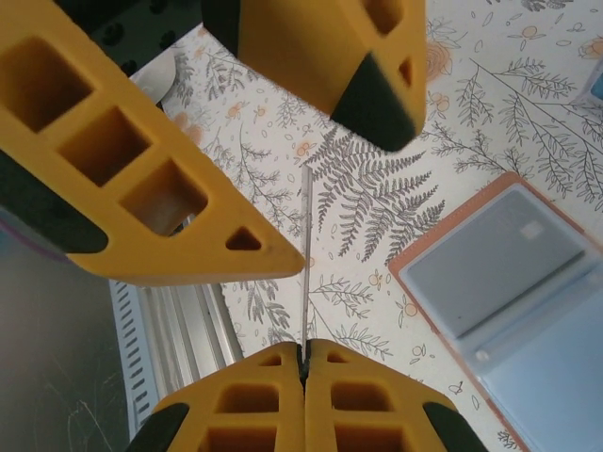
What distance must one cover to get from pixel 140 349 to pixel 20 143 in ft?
1.196

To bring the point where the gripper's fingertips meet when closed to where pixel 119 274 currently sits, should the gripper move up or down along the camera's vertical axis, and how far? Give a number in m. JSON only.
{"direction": "up", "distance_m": 0.027}

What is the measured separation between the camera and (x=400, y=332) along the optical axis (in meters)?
0.249

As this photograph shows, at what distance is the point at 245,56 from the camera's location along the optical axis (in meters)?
0.111

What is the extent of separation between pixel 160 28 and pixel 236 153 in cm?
28.0

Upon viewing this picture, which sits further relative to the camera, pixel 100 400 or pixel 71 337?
pixel 71 337

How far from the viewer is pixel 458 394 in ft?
0.727

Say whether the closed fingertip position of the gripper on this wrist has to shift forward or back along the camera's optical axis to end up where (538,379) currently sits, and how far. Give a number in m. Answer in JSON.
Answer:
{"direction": "forward", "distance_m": 0.104}

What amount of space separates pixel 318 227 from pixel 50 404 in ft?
1.211

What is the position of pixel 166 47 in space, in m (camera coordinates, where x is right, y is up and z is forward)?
(-0.044, 0.057, 0.118)

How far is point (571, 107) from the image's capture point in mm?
240

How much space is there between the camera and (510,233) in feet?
0.744

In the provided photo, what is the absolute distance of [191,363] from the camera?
33.0 cm

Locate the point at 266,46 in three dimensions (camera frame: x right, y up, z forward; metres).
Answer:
(-0.010, 0.049, 0.101)

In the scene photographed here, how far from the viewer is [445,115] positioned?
0.929ft

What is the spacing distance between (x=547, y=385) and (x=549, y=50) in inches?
8.73

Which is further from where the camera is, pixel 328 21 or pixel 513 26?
pixel 513 26

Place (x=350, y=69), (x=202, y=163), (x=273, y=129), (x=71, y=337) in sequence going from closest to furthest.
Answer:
(x=202, y=163) → (x=350, y=69) → (x=273, y=129) → (x=71, y=337)

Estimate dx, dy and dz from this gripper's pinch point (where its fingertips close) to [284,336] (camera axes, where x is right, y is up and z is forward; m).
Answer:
(-0.015, -0.054, 0.199)

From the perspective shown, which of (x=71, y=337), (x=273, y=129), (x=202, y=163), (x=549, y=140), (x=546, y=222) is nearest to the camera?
(x=202, y=163)

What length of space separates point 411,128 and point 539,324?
6.98 inches

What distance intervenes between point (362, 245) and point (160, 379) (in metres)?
0.225

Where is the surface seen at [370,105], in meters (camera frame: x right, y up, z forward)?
(0.016, 0.029, 0.089)

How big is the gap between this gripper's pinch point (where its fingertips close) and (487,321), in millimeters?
167

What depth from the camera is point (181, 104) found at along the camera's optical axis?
18.48 inches

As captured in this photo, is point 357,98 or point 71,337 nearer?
point 357,98

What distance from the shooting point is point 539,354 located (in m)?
0.200
